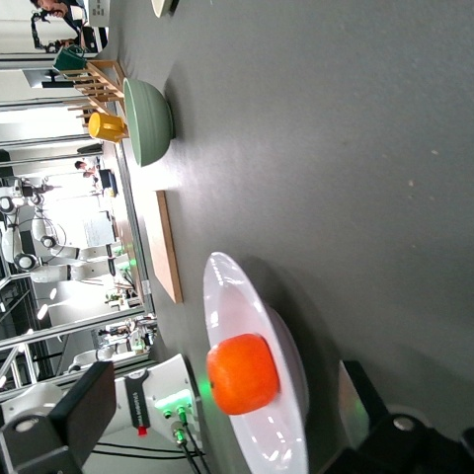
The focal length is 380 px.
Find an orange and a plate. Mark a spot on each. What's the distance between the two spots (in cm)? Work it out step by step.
Orange: pixel (240, 365), depth ≈ 32.5 cm
Plate: pixel (269, 434), depth ≈ 34.9 cm
Offset across the image ≈ 7.6 cm
Depth offset = 34.9 − 32.5 = 2.4 cm
Straight-line distance = √(offset across the image² + depth offset²) = √(7.6² + 2.4²) = 8.0 cm
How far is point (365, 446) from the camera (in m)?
0.09
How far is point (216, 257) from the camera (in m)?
0.35
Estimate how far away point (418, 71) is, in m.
0.15
